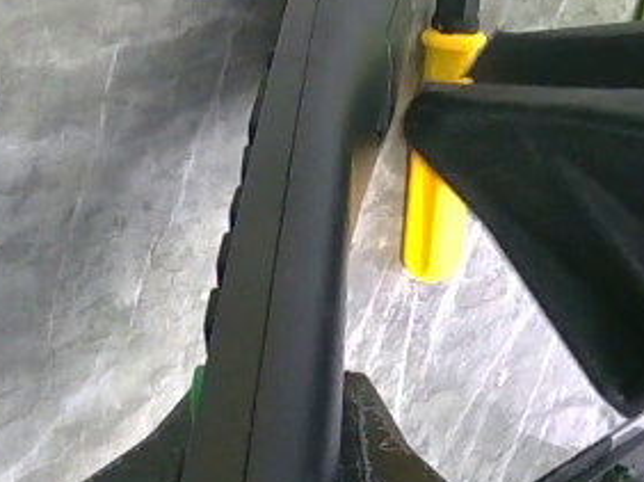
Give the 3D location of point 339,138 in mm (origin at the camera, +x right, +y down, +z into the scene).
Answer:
(3, -15, 132)

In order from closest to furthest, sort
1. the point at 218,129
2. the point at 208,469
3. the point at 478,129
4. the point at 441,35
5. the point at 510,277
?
the point at 208,469
the point at 478,129
the point at 218,129
the point at 441,35
the point at 510,277

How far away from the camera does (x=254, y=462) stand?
8.4 cm

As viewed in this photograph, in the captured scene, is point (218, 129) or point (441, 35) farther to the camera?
point (441, 35)

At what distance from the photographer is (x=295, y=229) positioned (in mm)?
109

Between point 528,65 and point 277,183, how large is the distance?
0.12m

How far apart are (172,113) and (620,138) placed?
0.10m

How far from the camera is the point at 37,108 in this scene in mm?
175

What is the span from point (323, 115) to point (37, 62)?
2.77 inches

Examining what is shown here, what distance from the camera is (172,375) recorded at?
8.88 inches

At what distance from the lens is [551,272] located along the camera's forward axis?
0.19 meters

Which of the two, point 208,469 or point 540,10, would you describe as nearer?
point 208,469

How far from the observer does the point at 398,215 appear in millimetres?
293

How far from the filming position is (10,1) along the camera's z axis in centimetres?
16.5

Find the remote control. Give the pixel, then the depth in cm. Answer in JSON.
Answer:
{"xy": [298, 186], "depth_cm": 11.6}

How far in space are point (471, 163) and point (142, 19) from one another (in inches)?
2.99

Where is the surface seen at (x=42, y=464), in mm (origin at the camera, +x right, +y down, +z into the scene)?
(-63, 50, 198)

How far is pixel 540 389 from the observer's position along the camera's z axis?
44.6 centimetres
